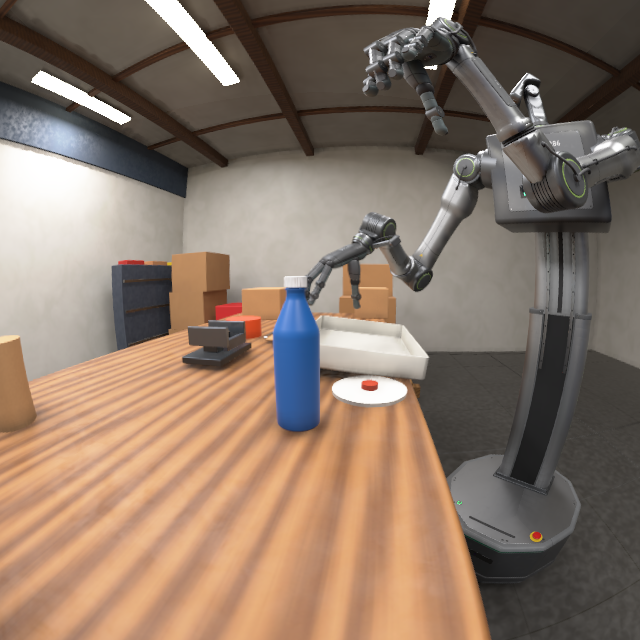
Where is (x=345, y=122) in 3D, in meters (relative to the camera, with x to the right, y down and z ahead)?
(0.315, -2.436, 2.994)

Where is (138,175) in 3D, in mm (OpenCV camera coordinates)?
(-2432, -1936, 3017)

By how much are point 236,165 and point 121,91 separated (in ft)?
7.991

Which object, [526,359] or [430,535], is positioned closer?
[430,535]

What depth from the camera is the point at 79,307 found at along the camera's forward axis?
2379mm

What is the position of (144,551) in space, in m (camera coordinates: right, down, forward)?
(-0.163, 0.215, 0.172)

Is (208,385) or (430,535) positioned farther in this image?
(208,385)

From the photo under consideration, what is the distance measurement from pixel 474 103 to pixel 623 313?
12.200 ft

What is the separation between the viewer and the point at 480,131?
275.6 centimetres

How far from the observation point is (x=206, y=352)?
31.50 inches

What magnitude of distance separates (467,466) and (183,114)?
13.031 feet

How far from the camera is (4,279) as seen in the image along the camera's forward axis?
142.0cm

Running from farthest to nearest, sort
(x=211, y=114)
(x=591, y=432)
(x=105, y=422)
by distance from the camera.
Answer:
1. (x=211, y=114)
2. (x=591, y=432)
3. (x=105, y=422)

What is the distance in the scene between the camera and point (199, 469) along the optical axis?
31.9cm

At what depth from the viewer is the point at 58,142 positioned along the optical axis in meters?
1.668

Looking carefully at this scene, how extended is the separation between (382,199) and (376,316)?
269.2 cm

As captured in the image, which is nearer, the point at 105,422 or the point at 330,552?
the point at 330,552

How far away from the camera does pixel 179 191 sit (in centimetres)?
399.6

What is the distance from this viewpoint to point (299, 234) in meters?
4.009

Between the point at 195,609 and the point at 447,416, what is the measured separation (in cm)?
220.6

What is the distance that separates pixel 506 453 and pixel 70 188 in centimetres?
403.3

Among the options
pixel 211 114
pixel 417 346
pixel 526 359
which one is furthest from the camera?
pixel 211 114

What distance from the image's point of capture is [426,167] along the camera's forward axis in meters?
3.574
